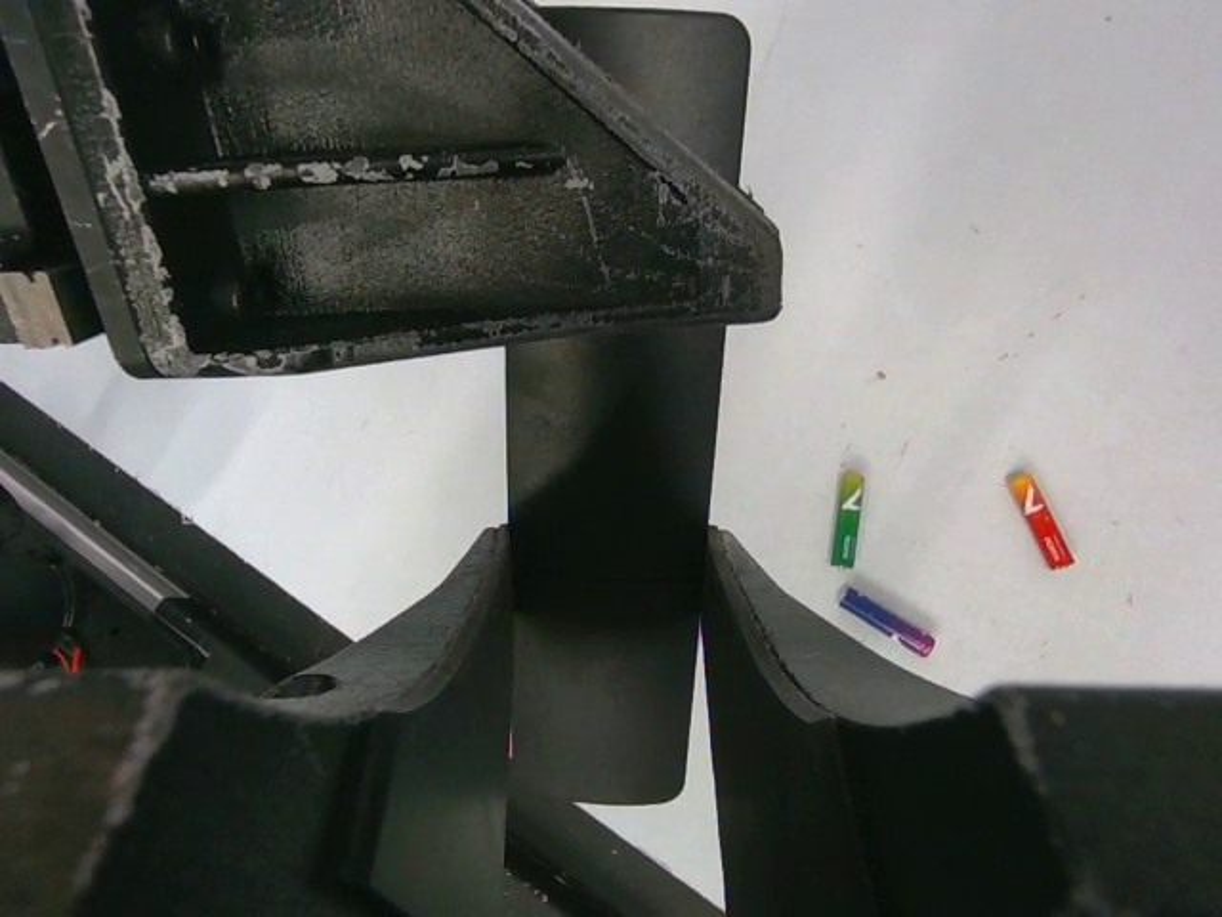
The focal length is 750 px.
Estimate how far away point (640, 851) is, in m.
0.340
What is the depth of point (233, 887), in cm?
4.2
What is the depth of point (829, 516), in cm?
35.0
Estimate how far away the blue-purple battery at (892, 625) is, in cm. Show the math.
Physical size ≈ 4.3 cm
Edges: (843, 596), (932, 649)
Apparent size = √((932 − 843)² + (649 − 596)²) = 104 px
Depth = focal length × physical size / apparent size = 750 × 4.3 / 104 = 31.0 cm
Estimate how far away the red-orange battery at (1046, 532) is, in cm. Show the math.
Physical size ≈ 4.4 cm
Edges: (1017, 474), (1063, 566)
Apparent size = √((1063 − 1017)² + (566 − 474)²) = 103 px
Depth = focal length × physical size / apparent size = 750 × 4.4 / 103 = 32.0 cm
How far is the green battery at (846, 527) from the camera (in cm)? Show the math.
Physical size ≈ 4.3 cm
Edges: (842, 565), (853, 472)
Apparent size = √((853 − 842)² + (565 − 472)²) = 94 px
Depth = focal length × physical size / apparent size = 750 × 4.3 / 94 = 34.3 cm
